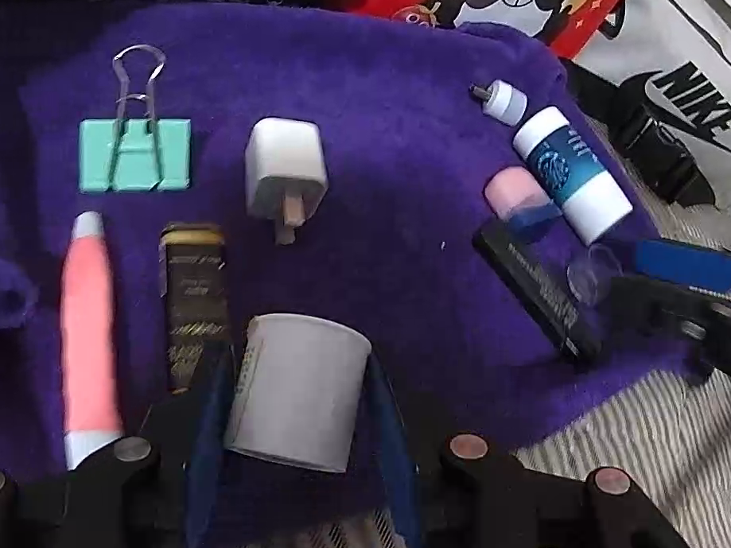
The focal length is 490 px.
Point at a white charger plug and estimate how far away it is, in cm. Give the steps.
Location: (286, 169)
Endpoints: (284, 119), (288, 244)
Size in pixels = sqrt((288 - 284)^2 + (244 - 119)^2) = 125 px
True size ≈ 4.8 cm
Depth = focal length * true size / size in pixels = 490 * 4.8 / 125 = 18.8 cm
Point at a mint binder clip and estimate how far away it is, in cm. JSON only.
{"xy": [135, 157], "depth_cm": 17.5}
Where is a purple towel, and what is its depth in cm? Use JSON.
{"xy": [386, 125], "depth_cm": 24.4}
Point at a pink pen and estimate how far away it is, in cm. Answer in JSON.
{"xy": [87, 340], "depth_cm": 13.5}
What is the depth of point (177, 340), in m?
0.145
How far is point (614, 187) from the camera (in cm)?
22.4
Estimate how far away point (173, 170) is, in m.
0.182
